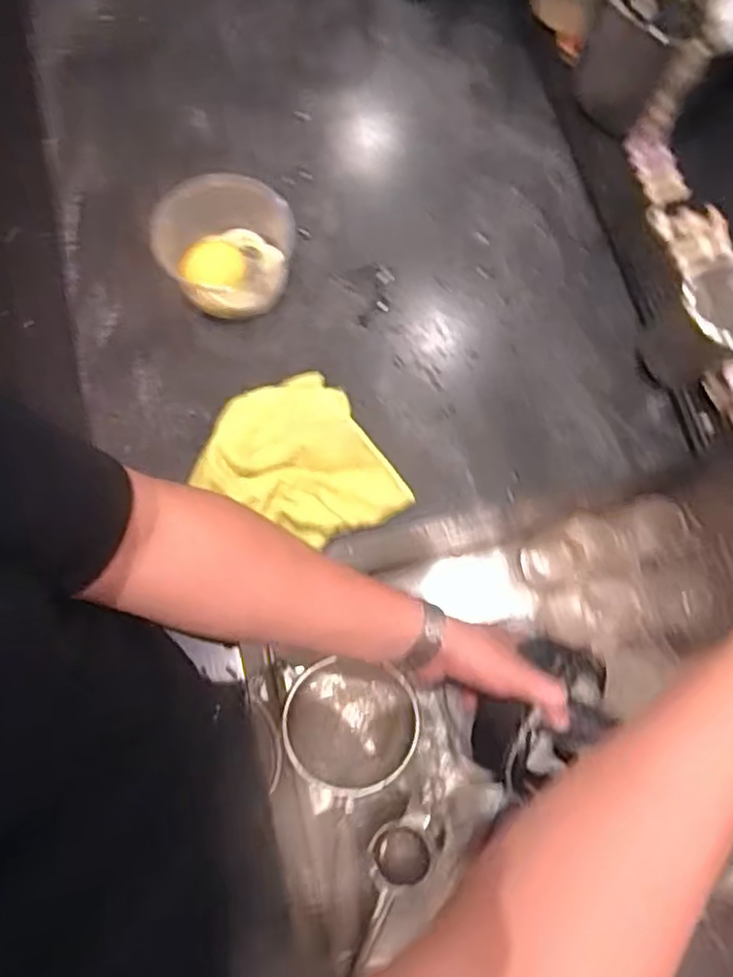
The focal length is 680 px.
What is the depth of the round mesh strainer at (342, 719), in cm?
80.4
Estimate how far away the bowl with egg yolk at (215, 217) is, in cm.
61.2
